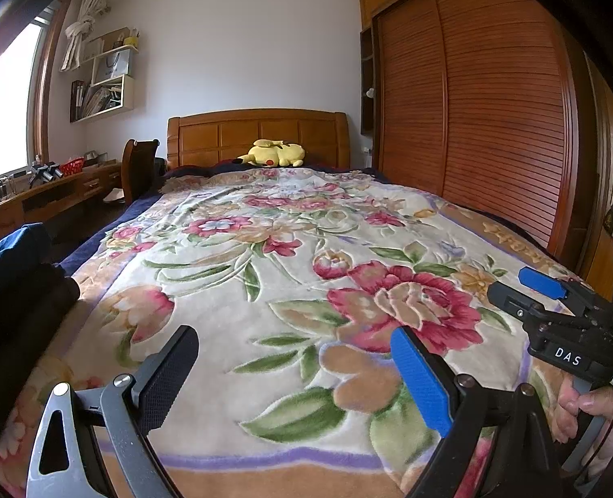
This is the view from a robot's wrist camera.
**Question:** How far is point (91, 345) from where the picture was taken in centimeters? Format: JSON
**Answer:** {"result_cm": 22.3}

**Question:** What's the range from the camera to point (482, 138) in centimeters? Format: JSON
**Answer:** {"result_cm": 77.7}

**Question:** Could you estimate how far point (259, 294) is from the camera in centimeters? Format: JSON
**Answer:** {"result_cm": 38.8}

**Question:** Let me check the distance from point (482, 138) to point (260, 113). Report lengths in centimeters. Format: JSON
**Answer:** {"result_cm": 148.7}

**Question:** Range to point (281, 427) in centimeters? Format: JSON
**Answer:** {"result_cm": 17.9}

**Question:** For this image, determine the depth of point (260, 113). Report lengths in centimeters. Format: JSON
**Answer:** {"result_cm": 164.9}

**Question:** Which one is farther, camera-wise: point (290, 441) or point (234, 227)? Format: JSON
**Answer:** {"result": "point (234, 227)"}

